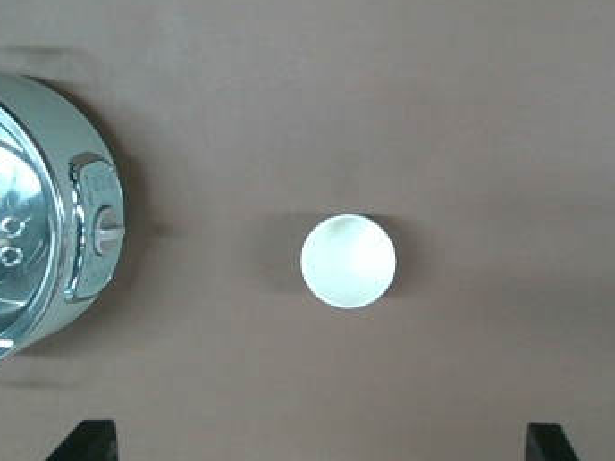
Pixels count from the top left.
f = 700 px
Operator: Between the surface at (149, 152) and the surface at (43, 290), which is nearer the lens?
Robot: the surface at (43, 290)
Operator: Depth reading at the surface at (508, 402)?
Robot: roughly 65.3 cm
Operator: Please tell me the depth of the surface at (553, 15) as seen from the camera.
Robot: roughly 59.6 cm
Operator: Report the depth value at the surface at (469, 113).
Robot: roughly 61.8 cm
Operator: Estimate the camera's range to the surface at (297, 70).
Robot: roughly 62.9 cm
Operator: Depth reading at the surface at (599, 201)?
Robot: roughly 61.6 cm
